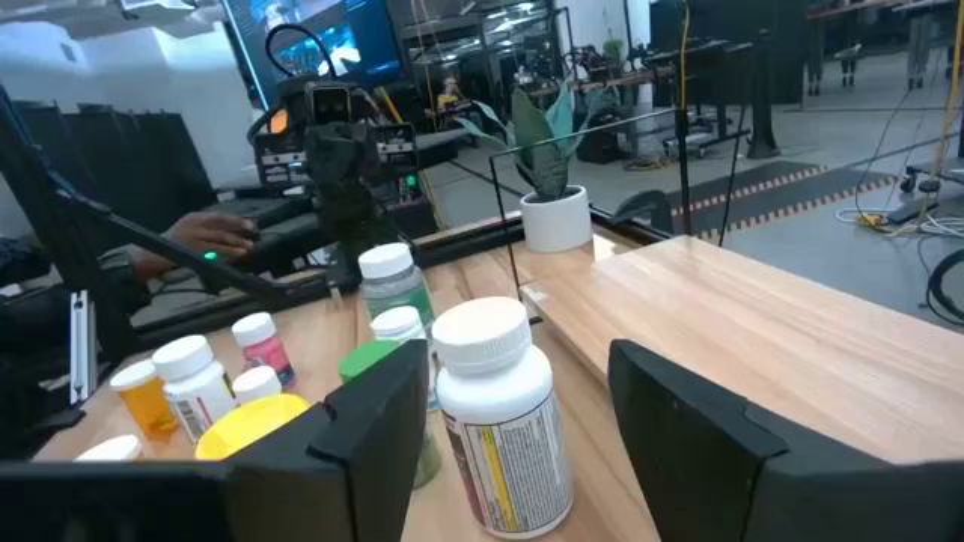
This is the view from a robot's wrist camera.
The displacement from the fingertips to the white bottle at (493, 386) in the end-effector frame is 0.4 cm to the left, 8.3 cm down and 11.1 cm forward.
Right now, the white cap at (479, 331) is 13.5 cm from the gripper tips.
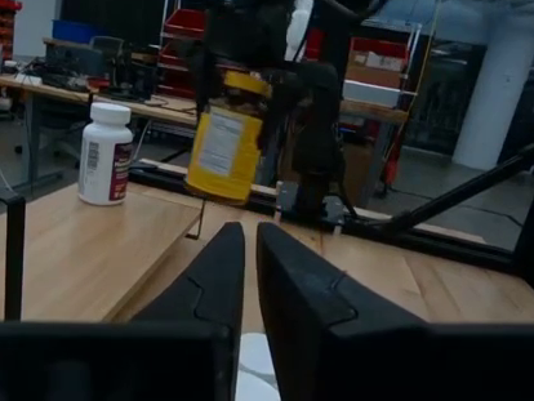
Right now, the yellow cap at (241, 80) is 33.6 cm from the gripper tips.
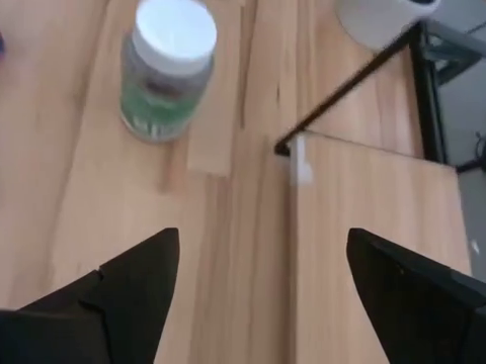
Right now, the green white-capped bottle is 13.8 cm from the gripper tips.
